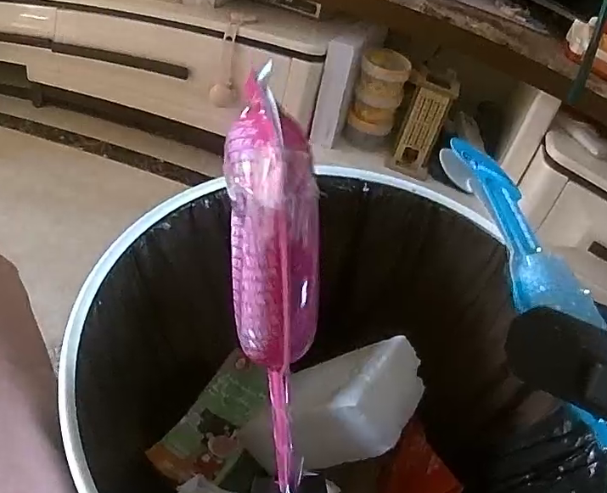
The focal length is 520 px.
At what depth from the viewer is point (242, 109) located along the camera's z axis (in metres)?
0.942

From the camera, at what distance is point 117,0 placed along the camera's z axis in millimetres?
903

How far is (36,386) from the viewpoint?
172 mm

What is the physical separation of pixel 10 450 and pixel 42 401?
33 millimetres

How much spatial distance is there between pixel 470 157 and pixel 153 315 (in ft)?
0.420

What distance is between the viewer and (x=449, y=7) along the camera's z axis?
0.775 metres

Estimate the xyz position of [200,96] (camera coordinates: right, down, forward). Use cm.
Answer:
(-18.9, -29.1, 95.3)

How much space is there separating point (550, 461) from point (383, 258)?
11.7cm

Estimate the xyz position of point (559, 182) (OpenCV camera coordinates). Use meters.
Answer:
(0.426, -0.125, 0.804)

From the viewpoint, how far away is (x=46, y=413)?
16.0 centimetres

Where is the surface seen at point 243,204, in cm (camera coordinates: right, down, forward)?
(-1.1, -0.8, 9.8)

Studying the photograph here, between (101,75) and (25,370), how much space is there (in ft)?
3.161

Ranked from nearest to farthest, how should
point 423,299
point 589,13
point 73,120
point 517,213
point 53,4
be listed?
point 517,213, point 423,299, point 589,13, point 53,4, point 73,120

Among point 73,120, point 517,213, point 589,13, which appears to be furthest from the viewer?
point 73,120

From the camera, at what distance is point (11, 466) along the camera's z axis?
0.128m

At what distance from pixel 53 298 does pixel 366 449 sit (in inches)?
27.97

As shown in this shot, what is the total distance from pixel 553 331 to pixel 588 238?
85.3 cm

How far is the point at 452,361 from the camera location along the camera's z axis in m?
0.244

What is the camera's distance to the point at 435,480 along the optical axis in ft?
0.693

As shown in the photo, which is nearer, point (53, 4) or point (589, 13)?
point (589, 13)

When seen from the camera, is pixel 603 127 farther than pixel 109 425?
Yes

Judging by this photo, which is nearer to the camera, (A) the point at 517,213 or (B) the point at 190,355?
(A) the point at 517,213

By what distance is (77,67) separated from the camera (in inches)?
39.34
